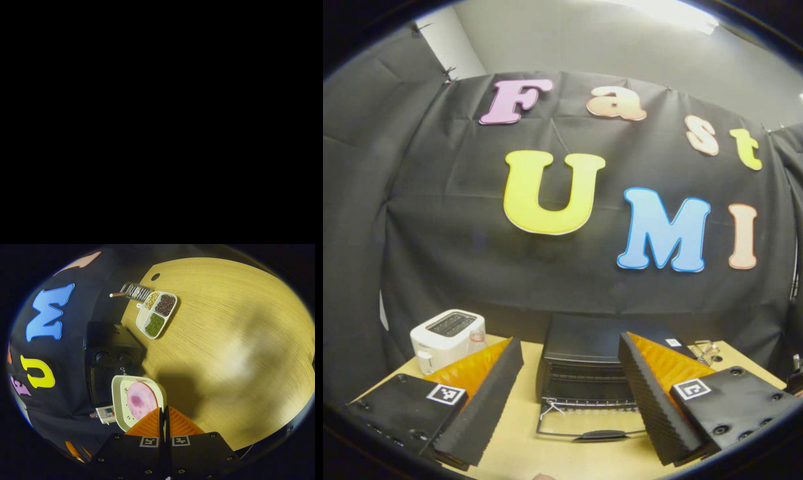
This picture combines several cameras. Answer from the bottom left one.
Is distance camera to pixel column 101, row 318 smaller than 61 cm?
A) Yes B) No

A

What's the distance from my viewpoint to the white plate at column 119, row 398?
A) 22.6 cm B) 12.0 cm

A

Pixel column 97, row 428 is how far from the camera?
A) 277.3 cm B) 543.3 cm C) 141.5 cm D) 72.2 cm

D

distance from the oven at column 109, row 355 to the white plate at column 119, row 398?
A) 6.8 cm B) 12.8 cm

B

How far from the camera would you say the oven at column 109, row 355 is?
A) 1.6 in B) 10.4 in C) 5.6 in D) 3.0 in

B

